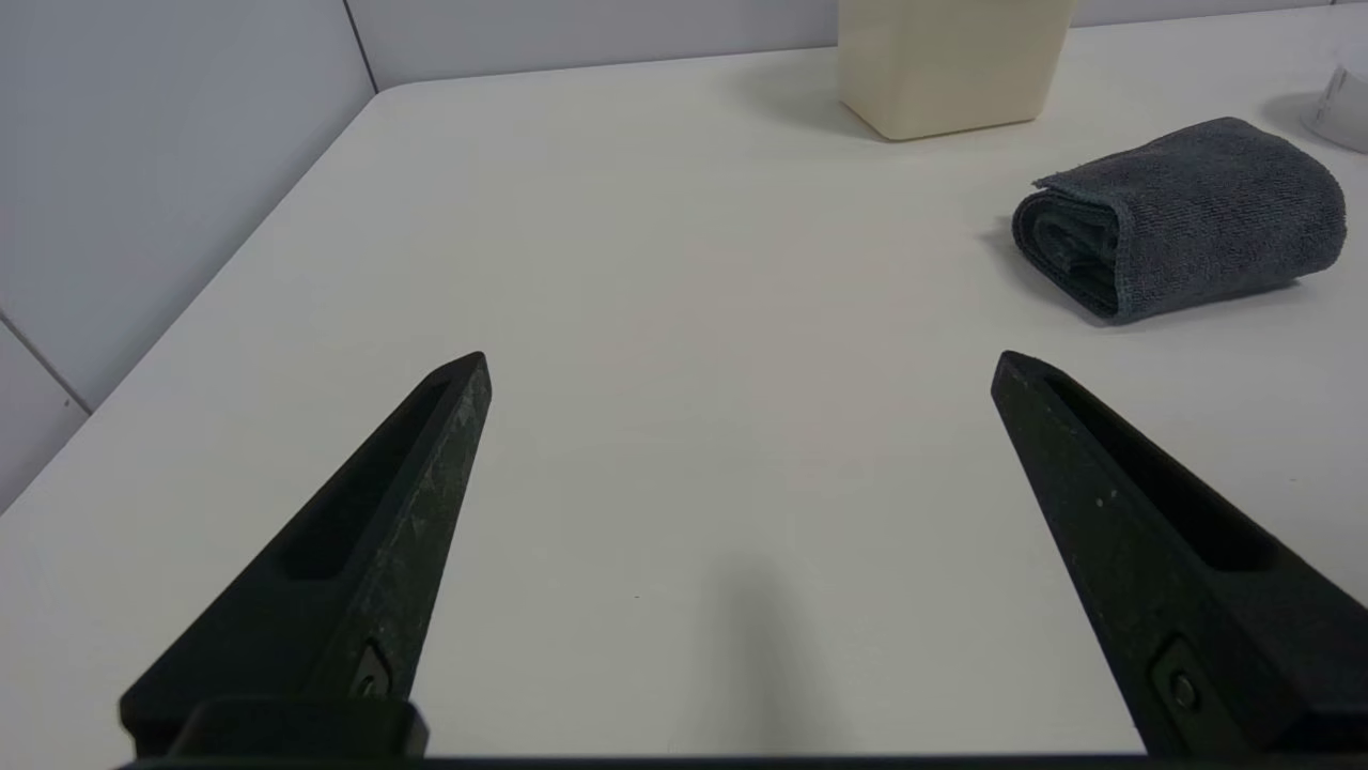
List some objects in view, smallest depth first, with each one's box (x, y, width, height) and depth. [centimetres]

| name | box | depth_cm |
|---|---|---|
| dark gray towel | [1013, 118, 334, 205] | 26.3 |
| beige box | [838, 0, 238, 140] | 39.2 |

